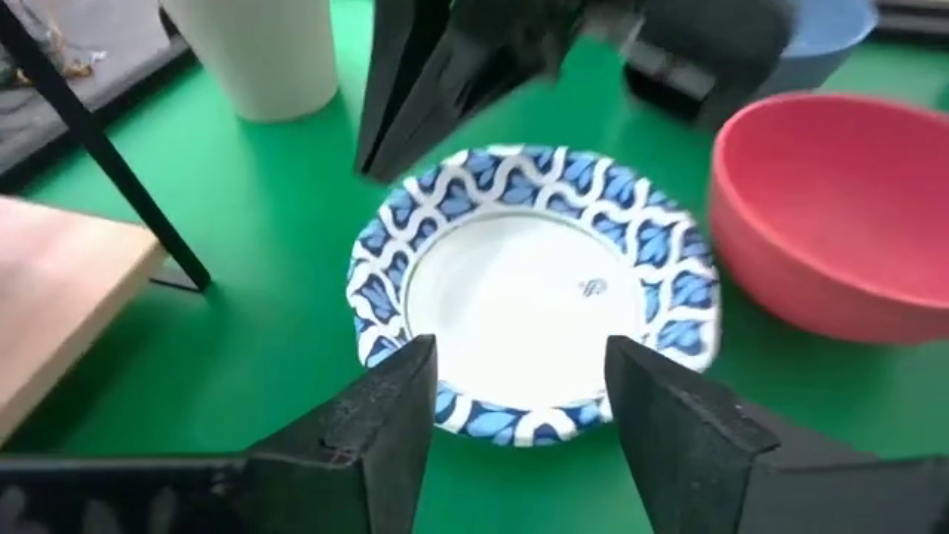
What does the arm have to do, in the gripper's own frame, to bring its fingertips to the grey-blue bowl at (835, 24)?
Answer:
25.8 centimeters right, then 10.9 centimeters up, then 30.5 centimeters forward.
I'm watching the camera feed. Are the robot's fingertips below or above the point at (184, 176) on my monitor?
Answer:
Below.
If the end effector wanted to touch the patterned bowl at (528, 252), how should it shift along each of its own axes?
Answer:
1.9 centimeters right, then 3.2 centimeters down, then 17.8 centimeters forward.
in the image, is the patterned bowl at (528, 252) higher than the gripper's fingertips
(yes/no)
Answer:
Yes.
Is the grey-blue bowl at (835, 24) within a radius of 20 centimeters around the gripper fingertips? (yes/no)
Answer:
No.
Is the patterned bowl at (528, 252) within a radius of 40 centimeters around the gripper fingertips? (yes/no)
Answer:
Yes.
